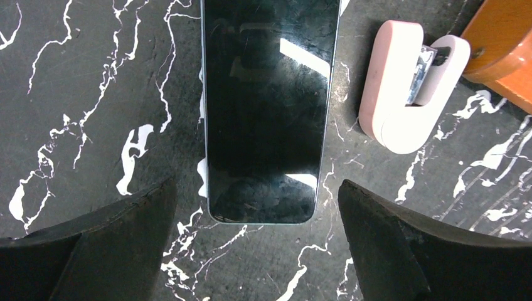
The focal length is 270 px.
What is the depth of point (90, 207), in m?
0.179
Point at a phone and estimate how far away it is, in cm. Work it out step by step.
Position in the image: (268, 37)
Opposite edges: (205, 111), (327, 111)
Apparent span = 327 - 205 = 122 px
Actual span ≈ 7.1 cm
Distance from the camera = focal length * actual span / apparent span = 270 * 7.1 / 122 = 15.7 cm
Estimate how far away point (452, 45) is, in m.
0.136
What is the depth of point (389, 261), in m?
0.091
